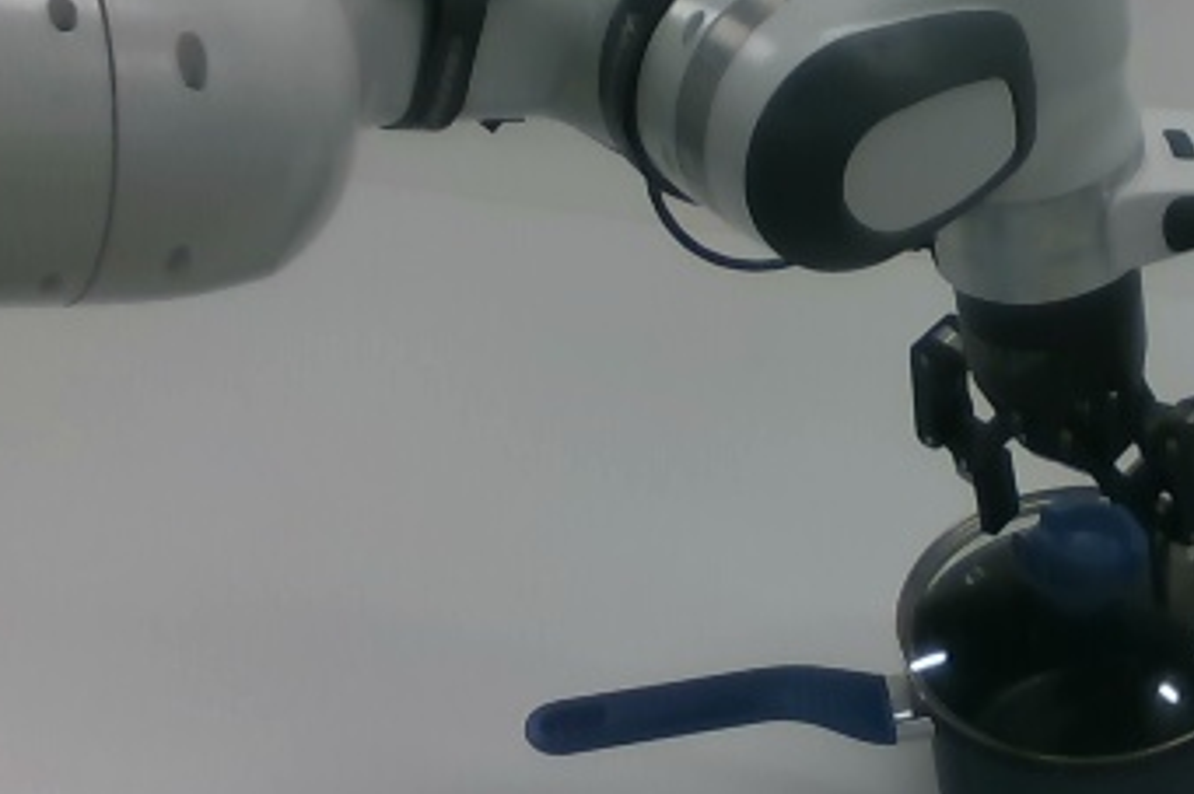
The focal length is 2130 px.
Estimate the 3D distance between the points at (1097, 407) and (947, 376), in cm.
8.1
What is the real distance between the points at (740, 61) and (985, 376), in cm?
20.1
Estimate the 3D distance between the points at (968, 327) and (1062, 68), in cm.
13.5
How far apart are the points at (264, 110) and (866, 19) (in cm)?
21.2
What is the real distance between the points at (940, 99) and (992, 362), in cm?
16.5
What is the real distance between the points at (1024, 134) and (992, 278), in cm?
7.8
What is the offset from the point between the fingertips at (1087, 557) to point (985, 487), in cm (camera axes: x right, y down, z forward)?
-4.4, -3.1, 0.2
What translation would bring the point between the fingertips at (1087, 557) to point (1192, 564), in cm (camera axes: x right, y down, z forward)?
3.8, -0.1, -4.7
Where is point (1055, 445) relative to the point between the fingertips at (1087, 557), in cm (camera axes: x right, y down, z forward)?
-1.9, -5.1, -4.9
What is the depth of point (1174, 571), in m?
0.887
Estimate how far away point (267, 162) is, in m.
0.570
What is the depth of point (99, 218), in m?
0.550
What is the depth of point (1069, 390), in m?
0.830
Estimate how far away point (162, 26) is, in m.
0.549
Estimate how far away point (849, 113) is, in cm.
68.5
